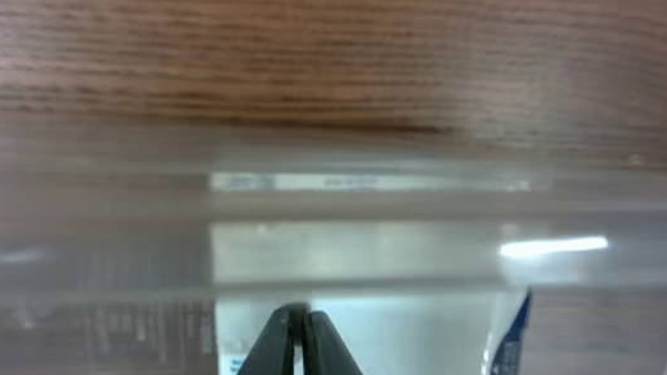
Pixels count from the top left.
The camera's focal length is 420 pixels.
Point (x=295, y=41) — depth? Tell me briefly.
11.9 cm.
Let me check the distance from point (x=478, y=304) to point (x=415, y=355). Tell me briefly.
Looks like 2.9 cm.
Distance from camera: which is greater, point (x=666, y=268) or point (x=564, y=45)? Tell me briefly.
Farther: point (x=666, y=268)
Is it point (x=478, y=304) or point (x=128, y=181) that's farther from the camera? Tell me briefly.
That would be point (x=478, y=304).
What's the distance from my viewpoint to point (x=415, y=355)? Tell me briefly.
Close to 15.0 cm.
